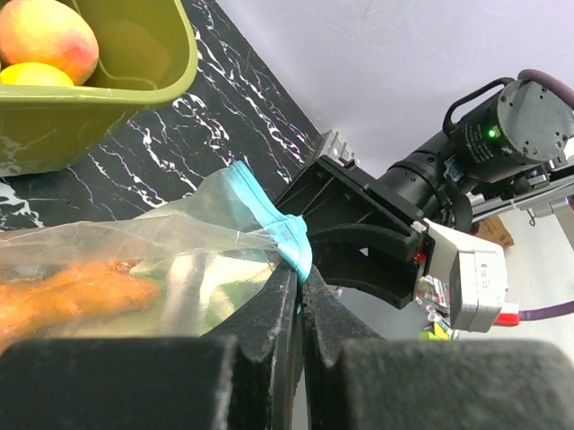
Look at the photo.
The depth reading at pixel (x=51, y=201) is thirty-five centimetres.
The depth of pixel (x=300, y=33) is sixty-nine centimetres.
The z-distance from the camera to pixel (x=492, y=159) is twenty-six centimetres.
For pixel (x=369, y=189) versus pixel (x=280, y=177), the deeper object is pixel (x=280, y=177).
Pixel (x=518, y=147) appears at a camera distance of twenty-four centimetres.
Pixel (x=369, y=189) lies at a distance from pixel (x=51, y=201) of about twenty-eight centimetres.
